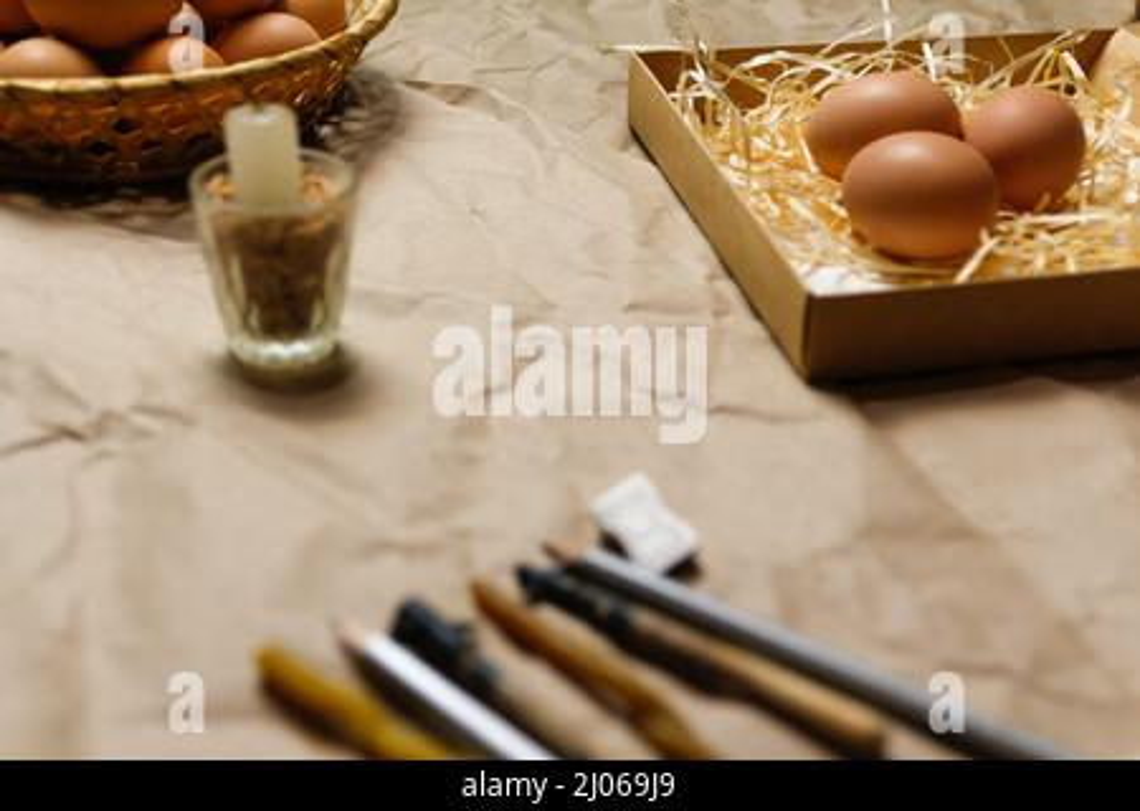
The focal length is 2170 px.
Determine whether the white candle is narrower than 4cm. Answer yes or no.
yes
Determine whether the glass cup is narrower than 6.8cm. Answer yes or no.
yes
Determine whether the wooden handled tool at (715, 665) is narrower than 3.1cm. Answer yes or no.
yes
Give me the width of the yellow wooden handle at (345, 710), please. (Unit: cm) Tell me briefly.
Best guess: 1.2cm.
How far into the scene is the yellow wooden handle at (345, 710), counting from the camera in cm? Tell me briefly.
I'd say 55.2cm.
